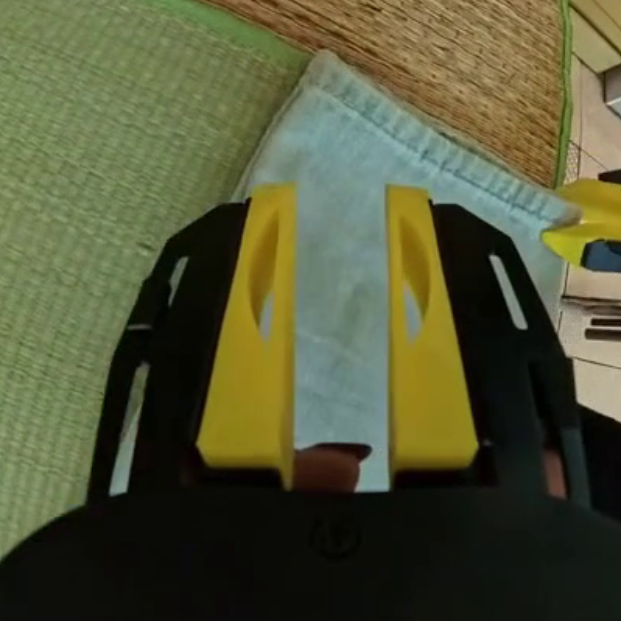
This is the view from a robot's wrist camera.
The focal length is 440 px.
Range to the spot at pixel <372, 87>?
245mm

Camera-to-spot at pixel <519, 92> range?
317mm

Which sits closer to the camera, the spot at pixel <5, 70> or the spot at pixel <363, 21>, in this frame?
the spot at pixel <5, 70>

